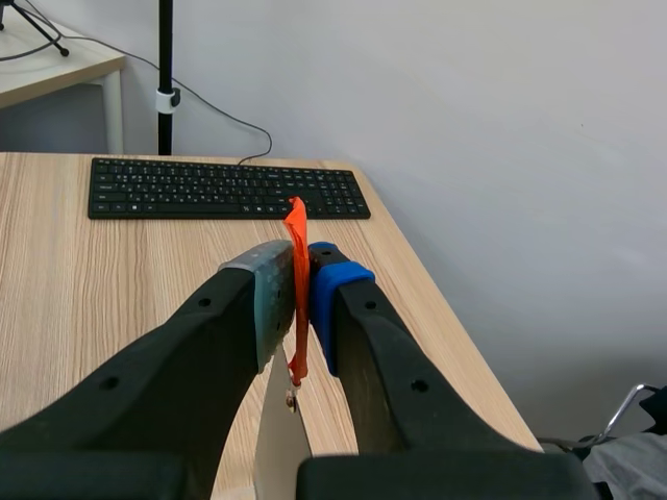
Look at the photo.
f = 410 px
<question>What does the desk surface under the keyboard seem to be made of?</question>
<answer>It seems to be made of light wood or a wood-grain laminate.</answer>
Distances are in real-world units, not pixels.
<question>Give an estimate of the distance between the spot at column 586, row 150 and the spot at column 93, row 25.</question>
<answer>Looks like 0.951 m.</answer>
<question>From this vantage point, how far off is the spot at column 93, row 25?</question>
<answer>Approximately 0.812 m.</answer>
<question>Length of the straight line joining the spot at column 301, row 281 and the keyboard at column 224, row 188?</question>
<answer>I get 0.524 m.</answer>
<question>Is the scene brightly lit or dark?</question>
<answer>The scene is fairly brightly lit, with soft, even light on the wall and desk.</answer>
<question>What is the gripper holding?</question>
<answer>It is holding a thin, bright orange item between its fingertips.</answer>
